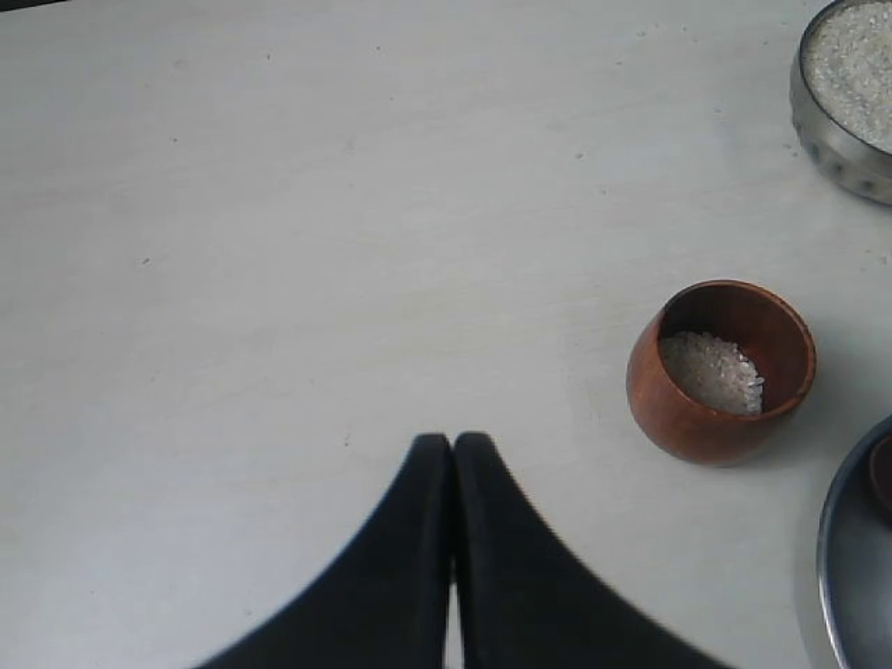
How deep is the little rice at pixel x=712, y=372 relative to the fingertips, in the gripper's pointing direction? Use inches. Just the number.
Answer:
8.4
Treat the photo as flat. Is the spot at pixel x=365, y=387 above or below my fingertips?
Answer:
above
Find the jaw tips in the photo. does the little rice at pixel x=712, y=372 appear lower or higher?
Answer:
higher
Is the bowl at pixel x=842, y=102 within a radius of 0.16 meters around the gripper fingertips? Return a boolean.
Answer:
false
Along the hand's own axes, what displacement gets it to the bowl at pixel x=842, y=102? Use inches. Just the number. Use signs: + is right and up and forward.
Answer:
(8.6, 1.6, 11.8)
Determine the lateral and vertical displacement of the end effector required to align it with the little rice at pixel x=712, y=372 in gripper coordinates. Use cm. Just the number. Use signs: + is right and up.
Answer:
(13.4, -8.3)
